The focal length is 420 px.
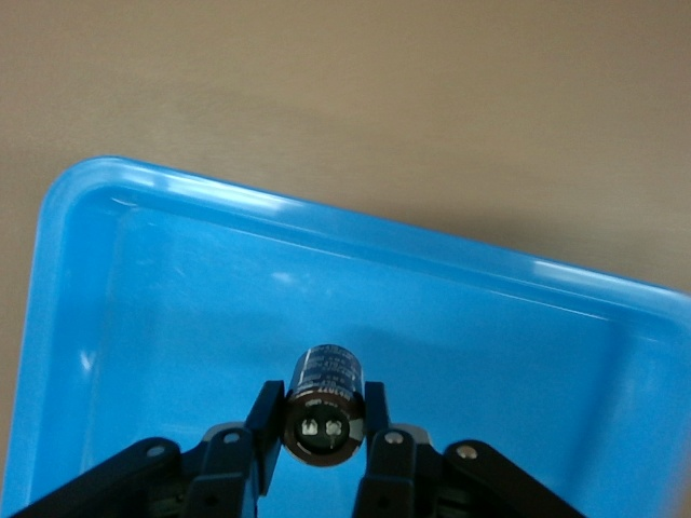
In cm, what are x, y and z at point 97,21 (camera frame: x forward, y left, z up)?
(21.1, 12.8, 12.3)

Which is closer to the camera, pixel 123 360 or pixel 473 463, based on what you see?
pixel 473 463

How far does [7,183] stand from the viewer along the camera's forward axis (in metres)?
0.222

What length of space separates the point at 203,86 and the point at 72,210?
88 millimetres

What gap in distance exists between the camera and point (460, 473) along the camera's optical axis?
0.103m

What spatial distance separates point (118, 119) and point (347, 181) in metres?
0.124

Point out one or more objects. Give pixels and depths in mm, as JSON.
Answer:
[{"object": "capacitor", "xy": [322, 406], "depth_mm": 142}, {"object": "blue tray", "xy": [163, 323], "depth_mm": 230}]

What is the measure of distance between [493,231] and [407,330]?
7.1 cm

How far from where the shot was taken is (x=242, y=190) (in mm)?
192

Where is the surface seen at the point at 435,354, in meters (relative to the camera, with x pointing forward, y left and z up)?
(0.232, -0.048, -0.050)

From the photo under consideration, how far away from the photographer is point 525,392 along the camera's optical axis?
0.234 m

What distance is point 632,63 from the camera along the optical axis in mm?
211

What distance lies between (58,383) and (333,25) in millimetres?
231

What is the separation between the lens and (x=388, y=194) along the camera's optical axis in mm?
221

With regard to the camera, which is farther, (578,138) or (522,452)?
(522,452)

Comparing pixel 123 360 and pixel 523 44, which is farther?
pixel 123 360

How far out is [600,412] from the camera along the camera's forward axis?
9.18 inches

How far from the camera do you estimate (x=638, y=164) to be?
21.7 cm
